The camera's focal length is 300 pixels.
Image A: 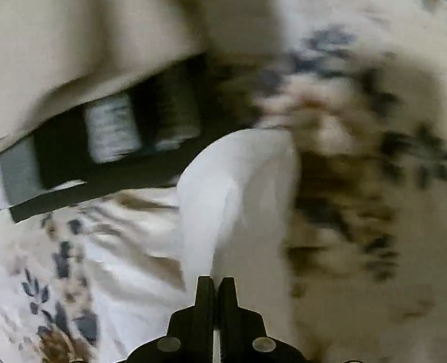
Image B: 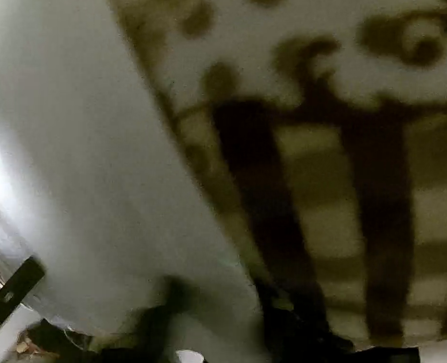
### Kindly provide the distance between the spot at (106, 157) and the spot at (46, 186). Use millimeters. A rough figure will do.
48

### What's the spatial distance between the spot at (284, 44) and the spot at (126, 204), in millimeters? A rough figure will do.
68

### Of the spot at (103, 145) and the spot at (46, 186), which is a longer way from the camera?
spot at (46, 186)

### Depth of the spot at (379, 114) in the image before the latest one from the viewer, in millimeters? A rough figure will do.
227

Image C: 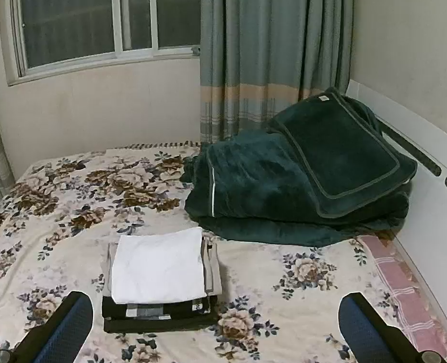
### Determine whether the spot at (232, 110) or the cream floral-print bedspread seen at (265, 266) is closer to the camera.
cream floral-print bedspread seen at (265, 266)

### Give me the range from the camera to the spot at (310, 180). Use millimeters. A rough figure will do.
1114

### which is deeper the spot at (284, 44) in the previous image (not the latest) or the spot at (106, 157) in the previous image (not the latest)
spot at (106, 157) in the previous image (not the latest)

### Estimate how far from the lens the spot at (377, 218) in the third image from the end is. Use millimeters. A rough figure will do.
225

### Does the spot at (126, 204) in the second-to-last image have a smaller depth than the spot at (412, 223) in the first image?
Yep

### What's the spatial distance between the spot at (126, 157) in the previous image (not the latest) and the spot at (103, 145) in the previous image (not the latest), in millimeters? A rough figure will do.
10

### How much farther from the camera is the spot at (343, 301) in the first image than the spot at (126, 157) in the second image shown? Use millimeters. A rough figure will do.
146

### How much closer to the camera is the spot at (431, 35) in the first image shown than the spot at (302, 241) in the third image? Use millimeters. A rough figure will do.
918

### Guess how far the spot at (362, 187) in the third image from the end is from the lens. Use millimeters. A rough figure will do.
231

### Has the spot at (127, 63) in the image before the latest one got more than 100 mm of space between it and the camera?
Nope

